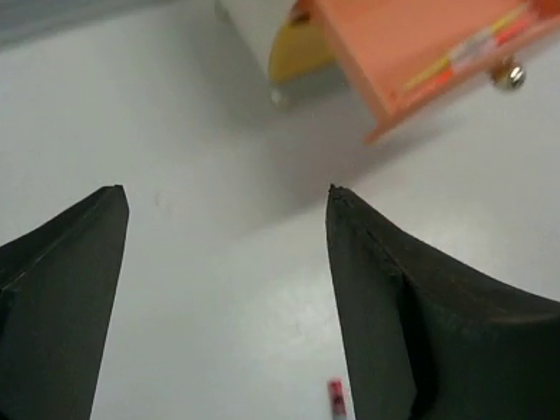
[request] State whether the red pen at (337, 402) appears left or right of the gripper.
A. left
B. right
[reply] B.
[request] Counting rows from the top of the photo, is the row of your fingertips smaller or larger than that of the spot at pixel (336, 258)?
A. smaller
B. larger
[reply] A.
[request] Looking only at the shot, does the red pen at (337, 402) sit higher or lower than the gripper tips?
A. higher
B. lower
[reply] B.
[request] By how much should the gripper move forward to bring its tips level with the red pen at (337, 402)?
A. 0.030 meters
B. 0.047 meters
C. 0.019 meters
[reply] B.
